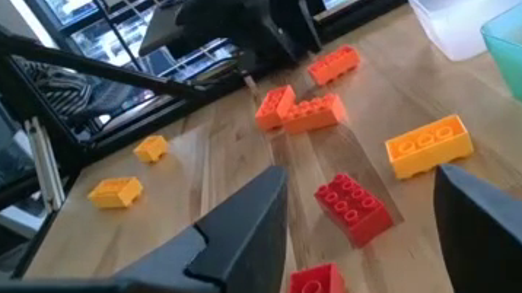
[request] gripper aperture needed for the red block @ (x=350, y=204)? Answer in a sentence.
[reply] I'd estimate 3.4 centimeters.
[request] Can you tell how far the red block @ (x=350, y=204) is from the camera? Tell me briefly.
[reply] Depth: 35.7 centimeters.
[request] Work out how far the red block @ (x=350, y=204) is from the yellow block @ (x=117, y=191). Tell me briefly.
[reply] Roughly 33.1 centimeters.
